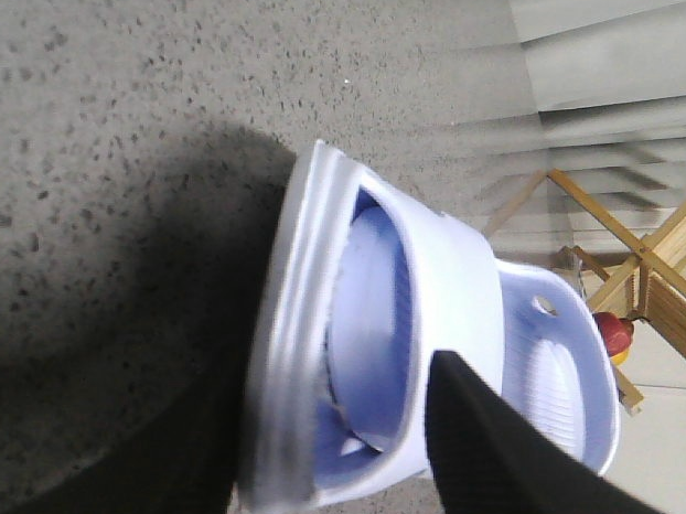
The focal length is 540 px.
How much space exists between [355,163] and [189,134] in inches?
2.01

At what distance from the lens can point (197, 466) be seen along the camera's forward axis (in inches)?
3.42

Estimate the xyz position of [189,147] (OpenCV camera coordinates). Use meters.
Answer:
(-0.042, -0.030, 0.148)

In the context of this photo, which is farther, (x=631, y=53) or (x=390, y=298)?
(x=631, y=53)

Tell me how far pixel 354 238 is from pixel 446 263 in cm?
2.6

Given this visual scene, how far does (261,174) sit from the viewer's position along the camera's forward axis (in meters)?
0.18

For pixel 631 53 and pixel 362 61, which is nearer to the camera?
pixel 362 61

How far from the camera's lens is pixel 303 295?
0.11 metres

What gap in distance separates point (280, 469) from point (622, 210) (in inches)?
49.27

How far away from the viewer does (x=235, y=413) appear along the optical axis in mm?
109

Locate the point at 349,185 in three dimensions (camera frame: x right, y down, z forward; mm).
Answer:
(1, -16, 122)

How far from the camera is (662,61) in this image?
0.68 m

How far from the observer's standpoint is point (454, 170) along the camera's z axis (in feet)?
1.29

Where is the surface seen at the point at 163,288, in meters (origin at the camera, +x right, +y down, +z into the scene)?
(-0.046, 0.008, 0.140)

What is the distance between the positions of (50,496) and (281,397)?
4.6cm

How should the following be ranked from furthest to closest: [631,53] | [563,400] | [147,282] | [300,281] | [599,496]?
[631,53] → [563,400] → [147,282] → [300,281] → [599,496]

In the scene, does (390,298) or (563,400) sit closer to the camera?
(390,298)

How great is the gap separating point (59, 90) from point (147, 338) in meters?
0.06

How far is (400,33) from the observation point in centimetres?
29.4

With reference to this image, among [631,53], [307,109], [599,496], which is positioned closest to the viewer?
[599,496]

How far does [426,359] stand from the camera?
5.08 inches

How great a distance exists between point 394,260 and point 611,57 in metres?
0.69

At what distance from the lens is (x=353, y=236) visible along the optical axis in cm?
15.3
